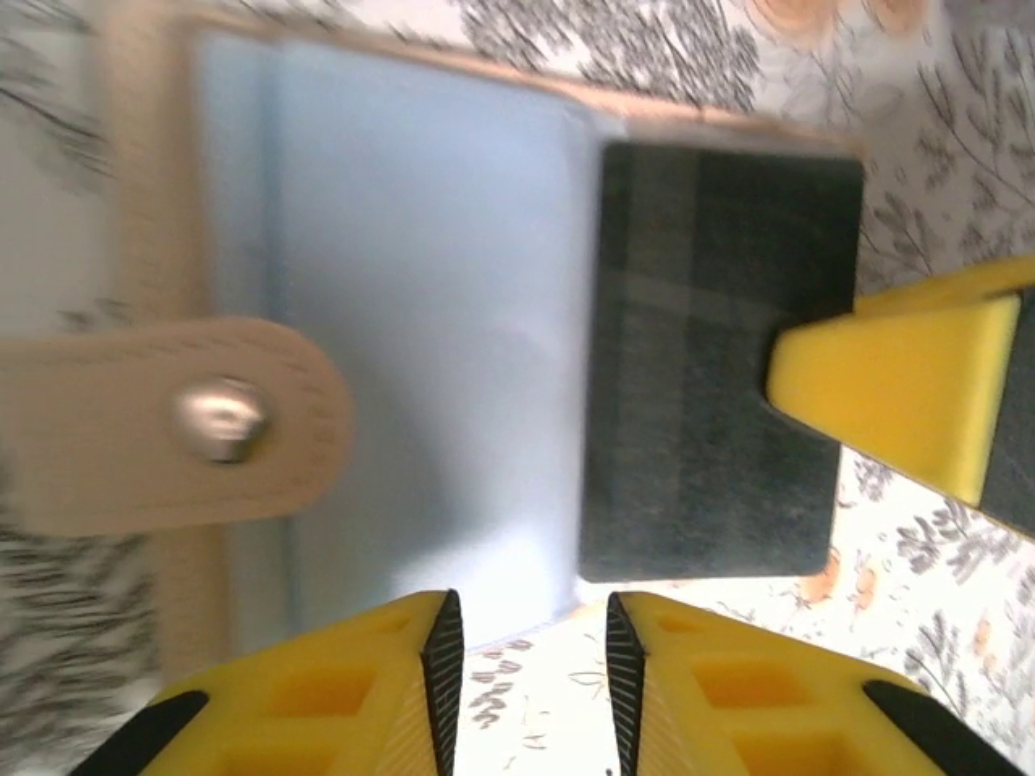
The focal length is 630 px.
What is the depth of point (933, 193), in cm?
18.3
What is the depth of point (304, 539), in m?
0.101
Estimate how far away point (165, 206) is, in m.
0.085
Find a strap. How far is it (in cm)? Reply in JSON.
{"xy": [102, 453], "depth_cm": 8.5}
